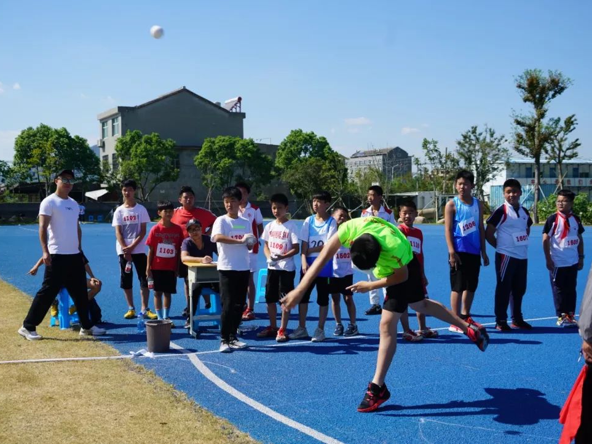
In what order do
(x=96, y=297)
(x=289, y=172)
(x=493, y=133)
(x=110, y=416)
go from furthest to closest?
(x=289, y=172) → (x=493, y=133) → (x=96, y=297) → (x=110, y=416)

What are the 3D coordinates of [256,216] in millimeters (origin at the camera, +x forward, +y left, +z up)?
(9717, 631, 84)

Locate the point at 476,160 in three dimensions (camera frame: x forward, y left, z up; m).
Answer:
(52.17, -15.43, 5.28)

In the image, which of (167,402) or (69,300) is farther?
(69,300)

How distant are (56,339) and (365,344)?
3882 mm

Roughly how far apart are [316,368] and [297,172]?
56294 millimetres

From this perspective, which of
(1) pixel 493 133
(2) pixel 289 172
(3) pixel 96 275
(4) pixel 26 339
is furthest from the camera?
(2) pixel 289 172

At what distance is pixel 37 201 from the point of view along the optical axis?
5744 cm

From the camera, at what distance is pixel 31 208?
50976 millimetres

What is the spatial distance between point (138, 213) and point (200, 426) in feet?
16.6

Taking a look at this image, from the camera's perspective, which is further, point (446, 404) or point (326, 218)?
point (326, 218)

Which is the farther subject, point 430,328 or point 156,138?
point 156,138

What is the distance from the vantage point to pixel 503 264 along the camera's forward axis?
8361mm

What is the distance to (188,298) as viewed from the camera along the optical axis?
339 inches

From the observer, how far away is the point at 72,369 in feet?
20.3

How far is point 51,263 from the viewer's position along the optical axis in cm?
757

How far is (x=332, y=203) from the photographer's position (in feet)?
186

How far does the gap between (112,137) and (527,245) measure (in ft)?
208

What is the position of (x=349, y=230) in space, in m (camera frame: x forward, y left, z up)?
(4.97, -0.44, -0.07)

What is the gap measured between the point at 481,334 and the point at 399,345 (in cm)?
179

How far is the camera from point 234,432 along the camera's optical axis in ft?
14.7

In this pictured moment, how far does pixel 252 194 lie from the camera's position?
67.9 m

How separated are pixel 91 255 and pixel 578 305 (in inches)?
586
